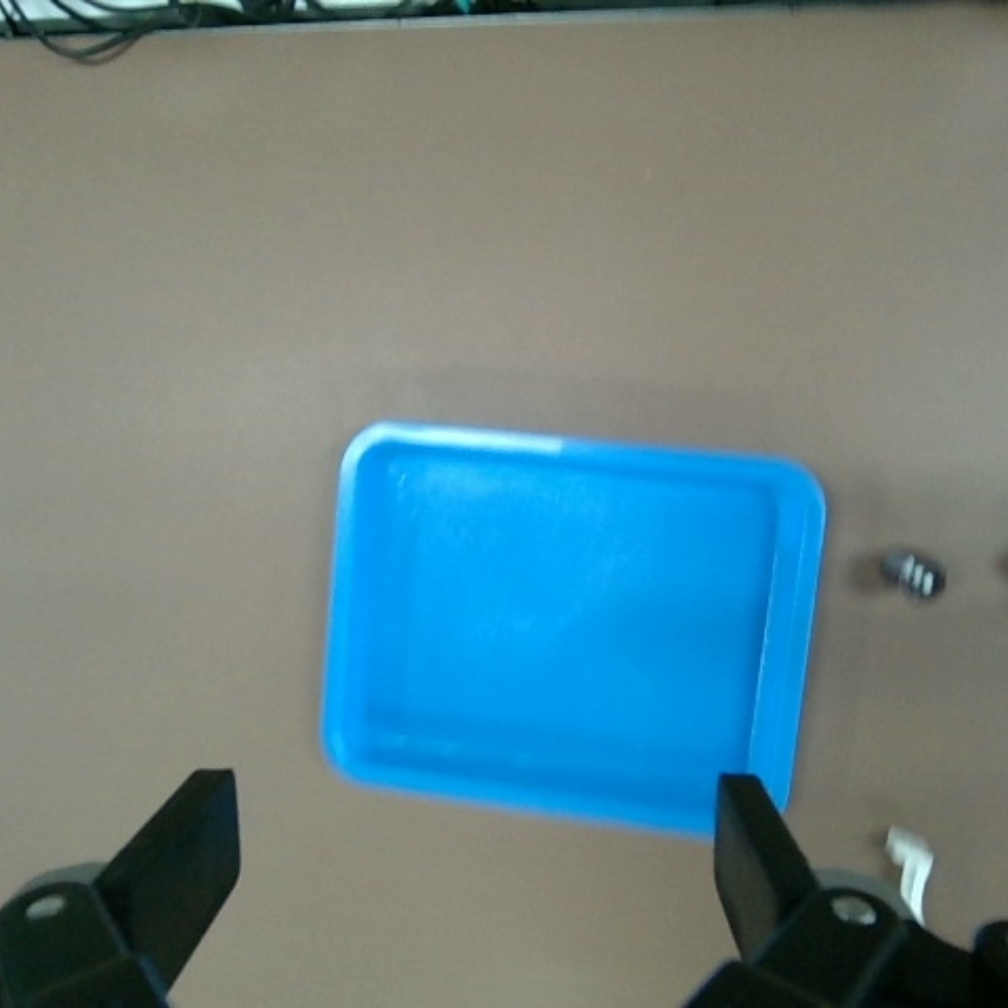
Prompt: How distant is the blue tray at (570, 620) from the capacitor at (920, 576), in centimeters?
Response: roughly 23.6 cm

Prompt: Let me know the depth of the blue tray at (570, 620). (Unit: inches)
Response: About 23.3 in.

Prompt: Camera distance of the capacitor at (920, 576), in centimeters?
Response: Around 51.7 cm.

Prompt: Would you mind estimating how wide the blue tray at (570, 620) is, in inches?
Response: It measures about 13.0 in.

